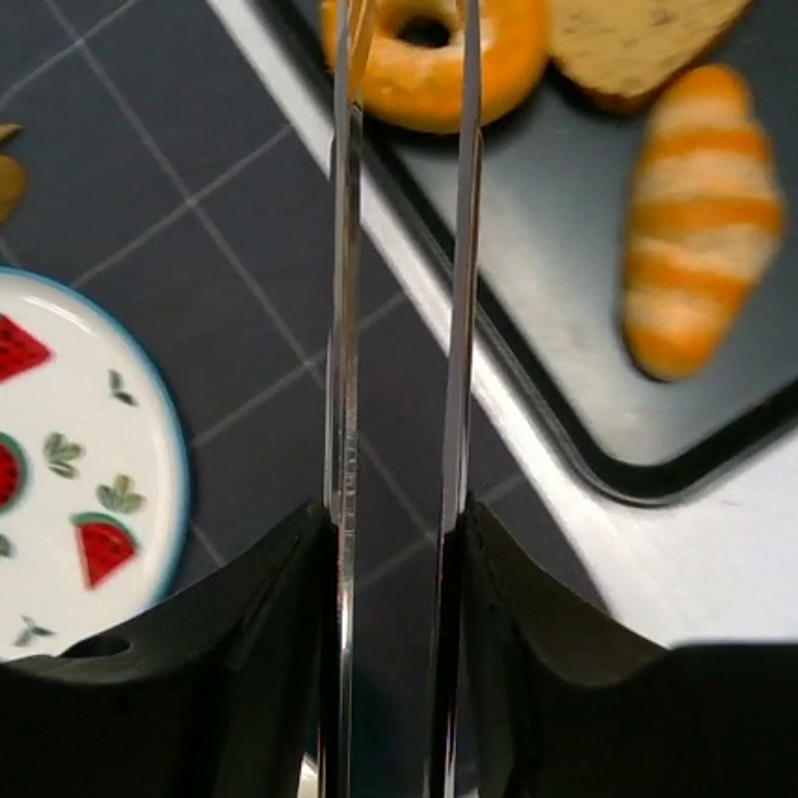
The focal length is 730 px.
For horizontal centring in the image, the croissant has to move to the left.
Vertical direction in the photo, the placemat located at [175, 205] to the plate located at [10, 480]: down.
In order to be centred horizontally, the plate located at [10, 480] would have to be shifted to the right.
